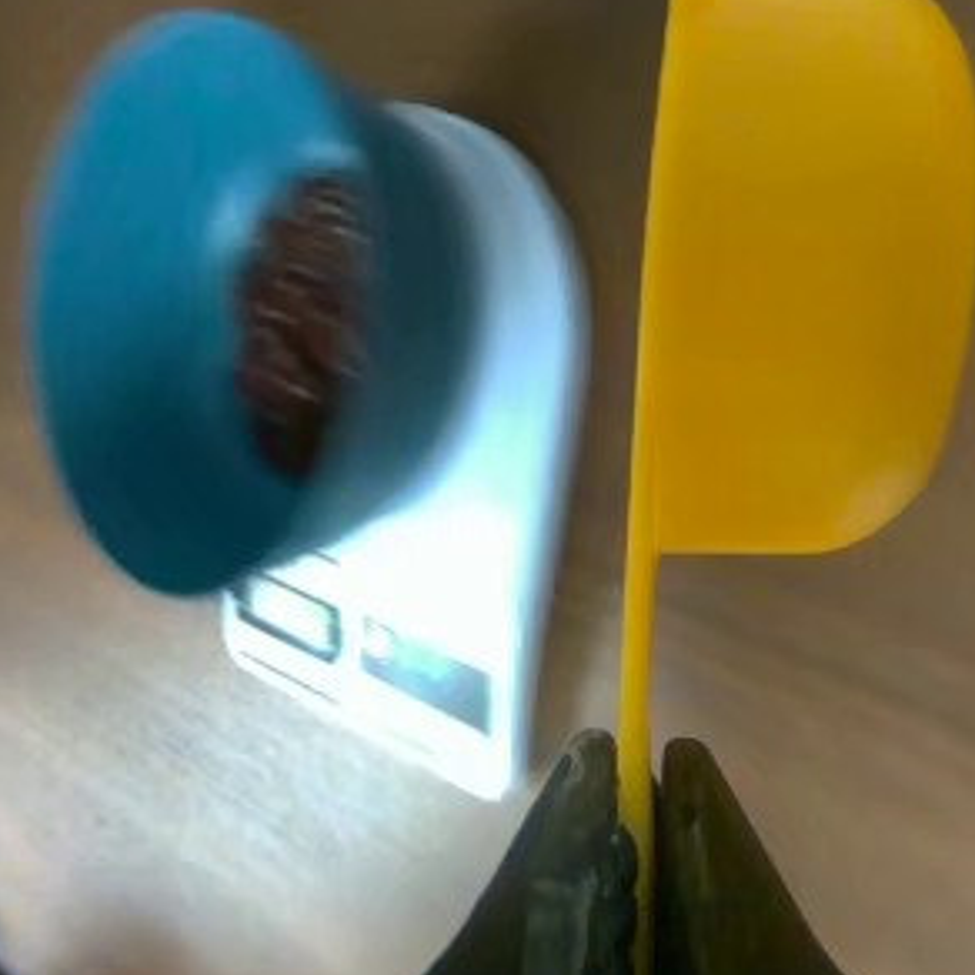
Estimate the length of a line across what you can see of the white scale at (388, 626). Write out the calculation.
Physical size ≈ 20.8 cm
Edge pixels: (359, 728), (542, 180)
Apparent size = √((542 - 359)² + (728 - 180)²) = 578 px
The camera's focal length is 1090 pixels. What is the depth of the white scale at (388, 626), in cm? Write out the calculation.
Depth = focal length · physical size / apparent size = 1090 · 20.8 / 578 = 39.2 cm
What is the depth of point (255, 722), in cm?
45.4
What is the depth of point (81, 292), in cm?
36.7
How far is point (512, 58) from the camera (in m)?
0.375
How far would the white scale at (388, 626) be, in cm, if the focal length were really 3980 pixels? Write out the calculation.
Depth = focal length · physical size / apparent size = 3980 · 20.8 / 578 = 143.2 cm
